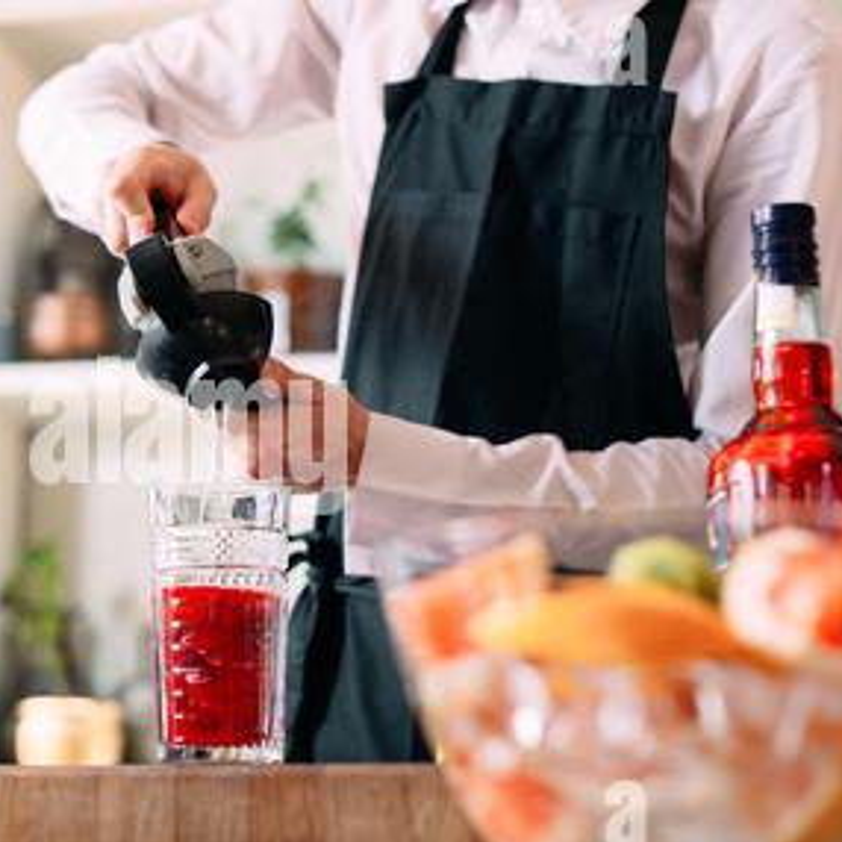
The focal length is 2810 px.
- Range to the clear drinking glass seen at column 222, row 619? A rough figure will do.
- 162 cm
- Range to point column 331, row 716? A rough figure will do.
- 200 cm
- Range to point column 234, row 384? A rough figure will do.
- 171 cm
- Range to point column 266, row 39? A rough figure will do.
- 217 cm
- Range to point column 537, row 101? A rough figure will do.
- 201 cm
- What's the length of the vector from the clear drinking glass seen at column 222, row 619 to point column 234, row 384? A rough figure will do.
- 16 cm
